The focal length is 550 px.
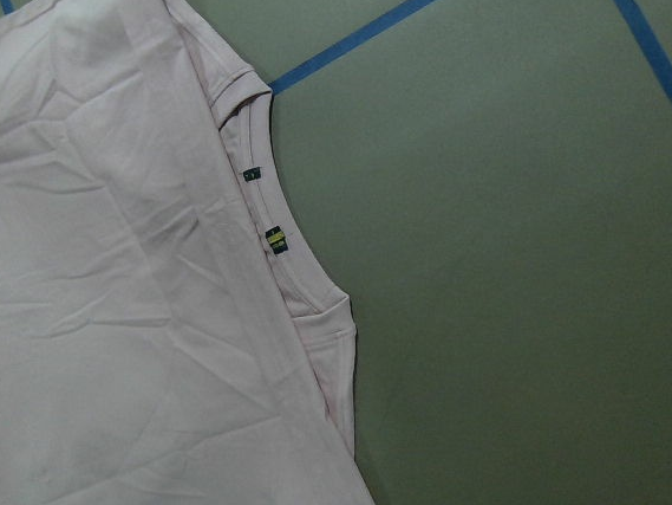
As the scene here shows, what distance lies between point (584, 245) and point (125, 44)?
357 millimetres

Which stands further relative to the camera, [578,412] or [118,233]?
[118,233]

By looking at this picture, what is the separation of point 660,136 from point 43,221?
43.9 cm

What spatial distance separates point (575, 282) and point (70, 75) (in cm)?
40.1

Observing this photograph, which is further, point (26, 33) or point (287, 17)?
point (26, 33)

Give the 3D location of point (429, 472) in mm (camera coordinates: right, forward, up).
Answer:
(59, 350, -139)

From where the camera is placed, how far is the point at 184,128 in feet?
1.304

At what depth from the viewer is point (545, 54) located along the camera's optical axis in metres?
0.331

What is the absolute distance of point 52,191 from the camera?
43.1 centimetres

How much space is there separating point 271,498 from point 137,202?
233 millimetres

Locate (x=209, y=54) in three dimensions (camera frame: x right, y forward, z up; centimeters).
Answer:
(-9.2, 39.2, 14.3)

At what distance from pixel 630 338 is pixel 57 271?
0.406 metres

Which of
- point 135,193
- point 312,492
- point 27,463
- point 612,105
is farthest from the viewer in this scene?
point 27,463

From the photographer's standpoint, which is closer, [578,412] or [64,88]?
[578,412]

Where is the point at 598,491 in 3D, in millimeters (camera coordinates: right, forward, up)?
(153, 322, -139)

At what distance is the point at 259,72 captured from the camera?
0.383 m

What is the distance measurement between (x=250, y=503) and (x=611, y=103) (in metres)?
0.348

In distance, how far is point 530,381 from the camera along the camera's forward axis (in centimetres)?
33.3

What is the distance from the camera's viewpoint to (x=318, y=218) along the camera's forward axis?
372mm

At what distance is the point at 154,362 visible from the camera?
0.404 metres

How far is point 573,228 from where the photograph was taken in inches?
12.85

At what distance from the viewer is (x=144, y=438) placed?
1.334 ft

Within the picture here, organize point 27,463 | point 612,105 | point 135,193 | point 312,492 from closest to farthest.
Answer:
1. point 612,105
2. point 312,492
3. point 135,193
4. point 27,463
